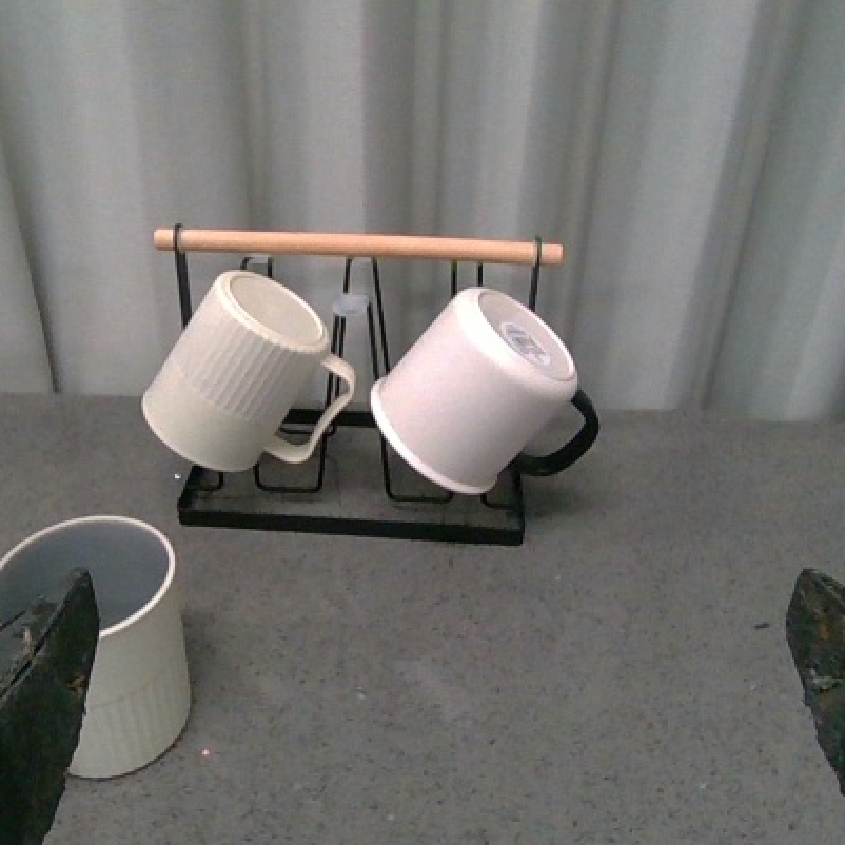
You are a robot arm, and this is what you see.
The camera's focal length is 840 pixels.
Q: Left or right of the claw is the small white cup at (x=251, y=348)? Tell me briefly.
A: Relative to my fingers, the small white cup at (x=251, y=348) is on my left.
Q: Give me the depth of the small white cup at (x=251, y=348). Tell me briefly.
A: The range from the camera to the small white cup at (x=251, y=348) is 46.2cm.
